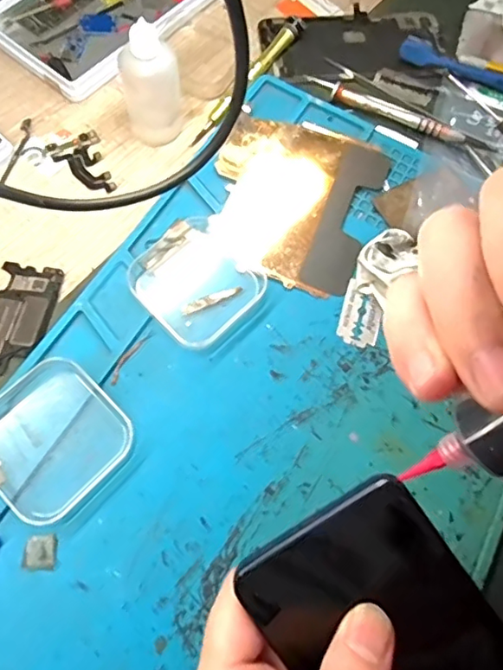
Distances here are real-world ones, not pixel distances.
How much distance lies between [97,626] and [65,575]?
0.086ft

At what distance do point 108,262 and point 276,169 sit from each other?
0.389ft

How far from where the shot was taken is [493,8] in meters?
0.41

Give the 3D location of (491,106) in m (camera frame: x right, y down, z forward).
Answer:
(0.163, -0.156, 0.366)

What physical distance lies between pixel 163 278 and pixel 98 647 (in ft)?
0.58

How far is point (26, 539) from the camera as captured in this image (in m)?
0.27

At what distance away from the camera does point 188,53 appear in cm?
39.2

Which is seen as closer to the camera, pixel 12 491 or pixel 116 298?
pixel 12 491

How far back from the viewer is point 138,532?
27.9 centimetres

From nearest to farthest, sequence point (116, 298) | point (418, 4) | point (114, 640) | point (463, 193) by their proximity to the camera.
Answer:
point (114, 640)
point (116, 298)
point (463, 193)
point (418, 4)

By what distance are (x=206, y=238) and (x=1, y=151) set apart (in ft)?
0.47

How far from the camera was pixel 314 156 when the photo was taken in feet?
1.14

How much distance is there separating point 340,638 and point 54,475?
15.1cm

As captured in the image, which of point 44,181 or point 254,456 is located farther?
point 44,181

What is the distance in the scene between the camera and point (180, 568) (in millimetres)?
274

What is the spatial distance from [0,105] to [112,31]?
0.319 ft

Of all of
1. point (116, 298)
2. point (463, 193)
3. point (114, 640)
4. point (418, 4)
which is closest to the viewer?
point (114, 640)

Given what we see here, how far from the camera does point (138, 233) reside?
1.088 ft

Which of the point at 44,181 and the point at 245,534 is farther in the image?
the point at 44,181

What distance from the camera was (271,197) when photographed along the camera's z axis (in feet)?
1.11

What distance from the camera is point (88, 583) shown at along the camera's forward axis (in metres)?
0.27

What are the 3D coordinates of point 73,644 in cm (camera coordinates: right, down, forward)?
(-7.7, 13.3, 26.1)

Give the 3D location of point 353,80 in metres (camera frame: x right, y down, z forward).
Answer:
(0.073, -0.182, 0.383)
